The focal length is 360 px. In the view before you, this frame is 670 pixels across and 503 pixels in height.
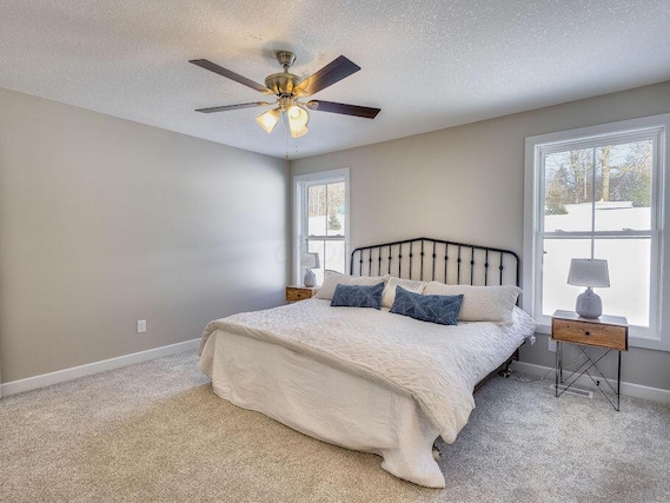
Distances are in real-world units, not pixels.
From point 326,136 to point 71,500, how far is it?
147 inches

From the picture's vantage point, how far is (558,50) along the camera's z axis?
2.31m

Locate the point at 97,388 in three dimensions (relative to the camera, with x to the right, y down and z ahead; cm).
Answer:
(-207, 119, 322)

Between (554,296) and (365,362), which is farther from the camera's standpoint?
(554,296)

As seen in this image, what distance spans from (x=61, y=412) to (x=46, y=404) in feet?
0.87

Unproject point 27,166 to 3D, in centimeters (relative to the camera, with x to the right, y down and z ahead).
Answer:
(-263, -73, 319)

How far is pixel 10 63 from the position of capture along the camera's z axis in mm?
2636

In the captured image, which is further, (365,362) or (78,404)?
(78,404)

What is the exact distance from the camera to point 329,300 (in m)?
4.00

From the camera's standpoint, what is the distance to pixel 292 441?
7.70 ft

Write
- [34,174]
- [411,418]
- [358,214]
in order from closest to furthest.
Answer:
[411,418]
[34,174]
[358,214]

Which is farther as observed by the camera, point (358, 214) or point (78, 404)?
point (358, 214)

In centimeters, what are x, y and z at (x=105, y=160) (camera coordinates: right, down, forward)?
(-226, -90, 365)

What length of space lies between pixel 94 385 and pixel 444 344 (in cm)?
305

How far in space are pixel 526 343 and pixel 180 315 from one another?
12.4 ft

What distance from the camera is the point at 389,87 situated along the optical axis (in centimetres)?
290

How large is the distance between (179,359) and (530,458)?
3.40 metres

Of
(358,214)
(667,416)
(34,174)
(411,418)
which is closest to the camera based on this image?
(411,418)

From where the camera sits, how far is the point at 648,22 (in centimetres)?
201

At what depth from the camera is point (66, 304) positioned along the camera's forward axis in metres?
3.43

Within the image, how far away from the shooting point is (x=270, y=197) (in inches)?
206

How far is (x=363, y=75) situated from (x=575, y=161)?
2.11 m

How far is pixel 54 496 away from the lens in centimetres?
187
